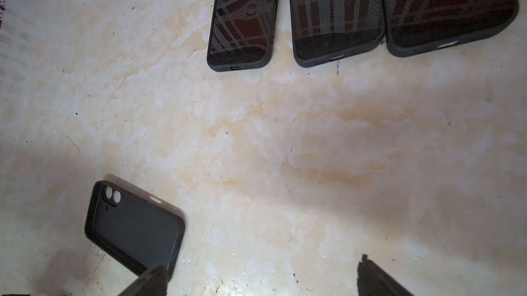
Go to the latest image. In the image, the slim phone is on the right.
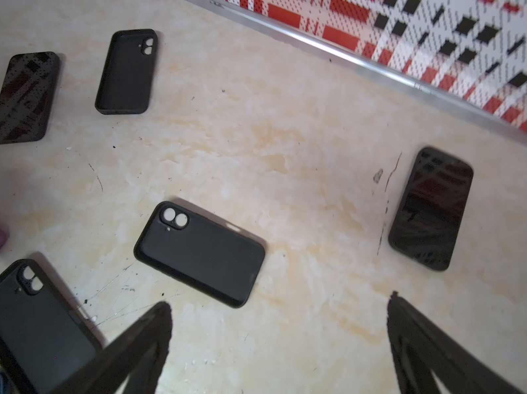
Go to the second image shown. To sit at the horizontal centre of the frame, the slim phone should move left.
